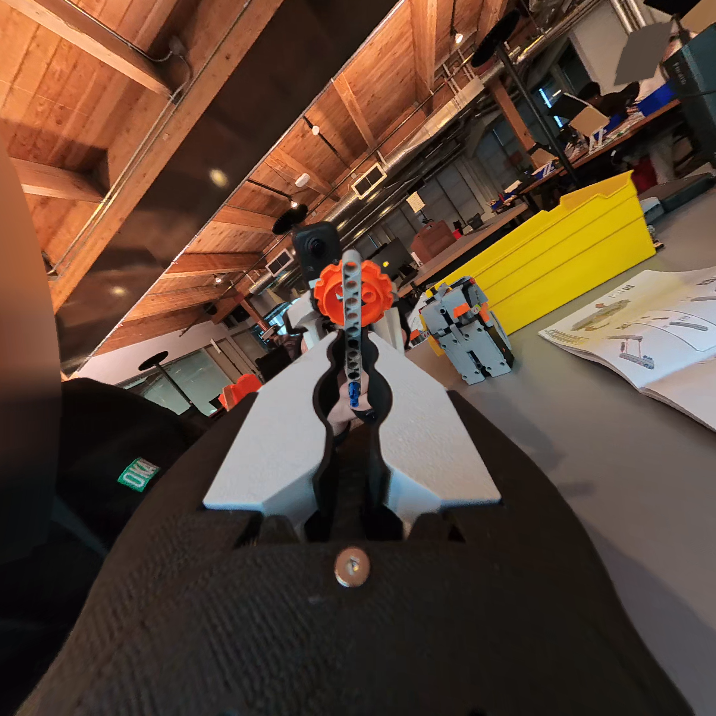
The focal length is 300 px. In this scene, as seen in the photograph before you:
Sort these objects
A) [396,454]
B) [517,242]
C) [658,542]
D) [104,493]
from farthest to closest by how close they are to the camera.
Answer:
[517,242] → [104,493] → [658,542] → [396,454]

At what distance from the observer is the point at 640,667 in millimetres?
43

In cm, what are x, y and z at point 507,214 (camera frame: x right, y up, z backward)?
(76.0, 73.0, -153.0)

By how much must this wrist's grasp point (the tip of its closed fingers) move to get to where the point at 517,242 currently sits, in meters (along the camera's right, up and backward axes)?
(0.296, 0.201, -0.404)

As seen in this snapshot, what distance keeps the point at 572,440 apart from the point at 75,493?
404 mm

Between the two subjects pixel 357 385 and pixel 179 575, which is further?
pixel 357 385

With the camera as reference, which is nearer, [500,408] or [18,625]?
[18,625]

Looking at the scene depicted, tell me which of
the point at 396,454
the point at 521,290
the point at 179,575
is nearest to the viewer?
the point at 179,575

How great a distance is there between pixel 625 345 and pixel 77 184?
164.13 inches

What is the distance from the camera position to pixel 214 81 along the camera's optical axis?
251.1cm

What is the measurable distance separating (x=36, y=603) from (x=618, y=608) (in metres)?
0.321

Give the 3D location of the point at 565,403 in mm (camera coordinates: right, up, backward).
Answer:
(169, -37, -244)

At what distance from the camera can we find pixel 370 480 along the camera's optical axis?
30.2 centimetres

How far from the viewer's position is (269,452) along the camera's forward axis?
0.075 m

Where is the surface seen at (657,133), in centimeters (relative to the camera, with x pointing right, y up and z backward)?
(215.3, 161.1, -215.8)

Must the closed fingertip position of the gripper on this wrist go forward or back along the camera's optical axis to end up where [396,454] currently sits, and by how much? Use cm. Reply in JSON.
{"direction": "back", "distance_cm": 7.9}

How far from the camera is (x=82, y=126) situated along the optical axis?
2593 mm

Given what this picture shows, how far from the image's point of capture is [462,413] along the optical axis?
86 millimetres

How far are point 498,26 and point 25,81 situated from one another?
11.335ft

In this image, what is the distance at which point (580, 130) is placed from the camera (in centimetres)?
275.2

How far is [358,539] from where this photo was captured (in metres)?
0.242

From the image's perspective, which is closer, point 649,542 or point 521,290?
point 649,542

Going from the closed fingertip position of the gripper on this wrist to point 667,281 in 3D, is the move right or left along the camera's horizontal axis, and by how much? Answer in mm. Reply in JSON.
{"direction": "right", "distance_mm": 300}

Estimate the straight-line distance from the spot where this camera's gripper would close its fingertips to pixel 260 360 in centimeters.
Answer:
240.1

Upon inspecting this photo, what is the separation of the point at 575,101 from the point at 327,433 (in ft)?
12.357

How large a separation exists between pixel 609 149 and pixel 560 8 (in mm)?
4556

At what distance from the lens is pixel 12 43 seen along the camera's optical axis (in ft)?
6.235
